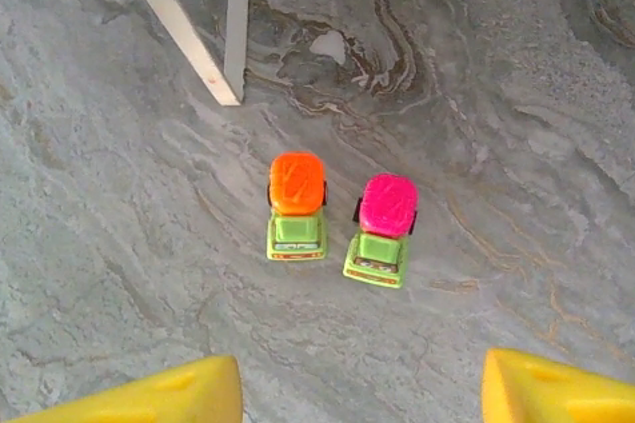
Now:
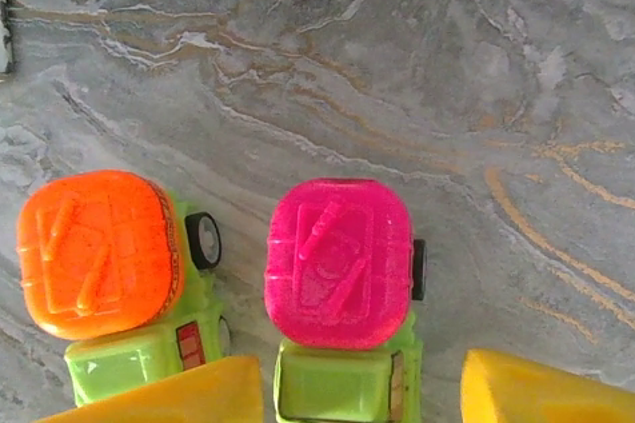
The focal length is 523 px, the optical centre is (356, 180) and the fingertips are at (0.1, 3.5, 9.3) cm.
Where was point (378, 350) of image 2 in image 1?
[397, 237]
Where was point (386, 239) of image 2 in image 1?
[408, 198]
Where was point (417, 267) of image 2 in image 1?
[414, 218]
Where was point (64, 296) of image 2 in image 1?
[289, 195]
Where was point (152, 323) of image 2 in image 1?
[312, 214]
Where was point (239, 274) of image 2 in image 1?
[332, 212]
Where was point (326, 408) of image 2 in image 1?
[373, 255]
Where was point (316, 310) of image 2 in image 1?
[380, 217]
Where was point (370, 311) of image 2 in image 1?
[399, 221]
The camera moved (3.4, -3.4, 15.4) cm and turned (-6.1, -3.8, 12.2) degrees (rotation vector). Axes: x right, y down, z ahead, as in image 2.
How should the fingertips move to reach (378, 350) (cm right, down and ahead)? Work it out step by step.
In image 1: (397, 237)
Lens distortion: small
With the camera's turn undone = (397, 237) rotated by (6.1, 3.8, -12.2) degrees = (437, 168)
Shift in y = 168 - 350 = -182 px
Pixels from centre = 168 - 180 = -12 px
Depth = (focal length * move down - pixels from centre * move ahead) / shift = (523 * (-3.4) - (-12) * 15.4) / (-182) = (-1778.2 - (-184.8)) / (-182) = -1593.4 / (-182) = 8.8 cm
Right of the camera = (x - centre x) * depth / focal length = (378 - 356) * 8.8 / 523 = 0.4 cm
Down from the camera = (y - centre y) * depth / focal length = (350 - 180) * 8.8 / 523 = 2.9 cm
From the fingertips = (right, down, depth) - fingertips = (0.4, 2.9, 8.8) - (0.1, 3.5, 9.3) = (0.3, -0.6, -0.5) cm
Would closing now pinch that exact spot? yes
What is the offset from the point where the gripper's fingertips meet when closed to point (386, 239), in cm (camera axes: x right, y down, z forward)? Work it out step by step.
In image 1: (408, 198)
Lens distortion: small
With the camera's turn undone = (408, 198) rotated by (6.1, 3.8, -12.2) degrees = (440, 127)
Shift in y = 127 - 239 = -112 px
Pixels from centre = 127 - 180 = -53 px
Depth = (focal length * move down - pixels from centre * move ahead) / shift = (523 * (-3.4) - (-53) * 15.4) / (-112) = (-1778.2 - (-816.2)) / (-112) = -962 / (-112) = 8.6 cm
Right of the camera = (x - centre x) * depth / focal length = (386 - 356) * 8.6 / 523 = 0.5 cm
Down from the camera = (y - centre y) * depth / focal length = (239 - 180) * 8.6 / 523 = 1.0 cm
From the fingertips = (right, down, depth) - fingertips = (0.5, 1.0, 8.6) - (0.1, 3.5, 9.3) = (0.4, -2.5, -0.7) cm
Would closing now pinch that exact spot? no
